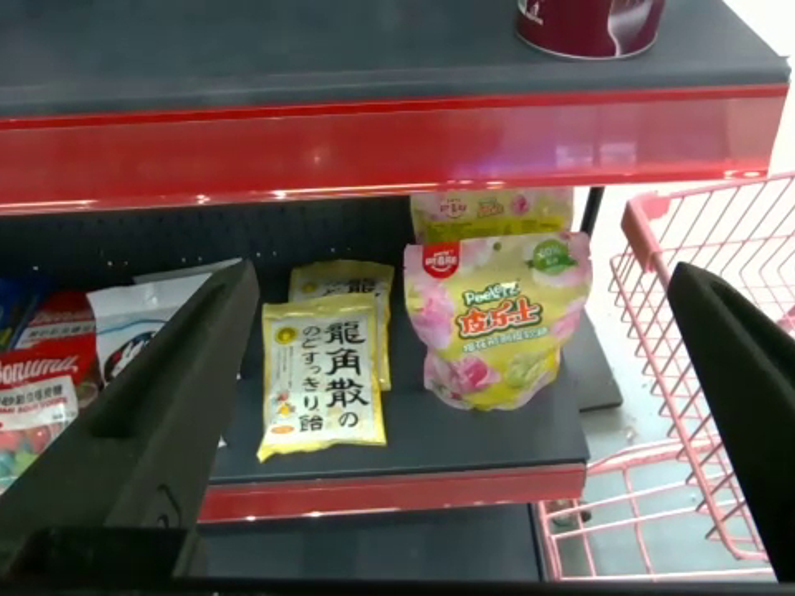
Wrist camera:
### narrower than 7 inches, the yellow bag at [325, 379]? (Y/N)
Y

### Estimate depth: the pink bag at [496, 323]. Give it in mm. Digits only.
507

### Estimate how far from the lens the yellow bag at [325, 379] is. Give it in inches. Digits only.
23.0

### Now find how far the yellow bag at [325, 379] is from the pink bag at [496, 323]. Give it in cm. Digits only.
19.9

